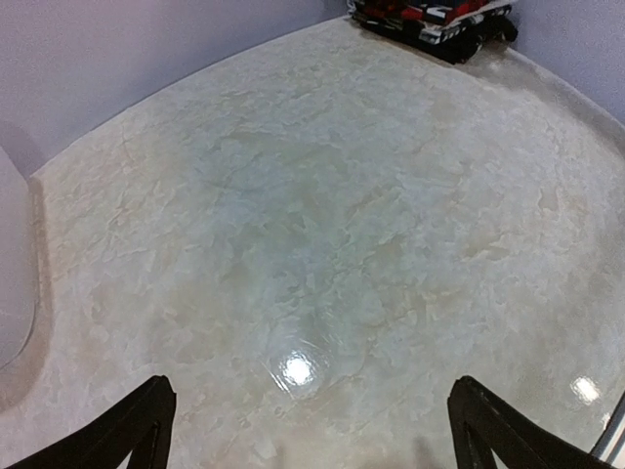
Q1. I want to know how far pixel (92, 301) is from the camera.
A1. 11.0 inches

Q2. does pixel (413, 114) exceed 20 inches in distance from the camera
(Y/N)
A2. N

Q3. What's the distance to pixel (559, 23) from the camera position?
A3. 16.9 inches

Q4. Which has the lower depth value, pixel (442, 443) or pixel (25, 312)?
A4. pixel (442, 443)

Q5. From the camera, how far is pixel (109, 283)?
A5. 11.4 inches

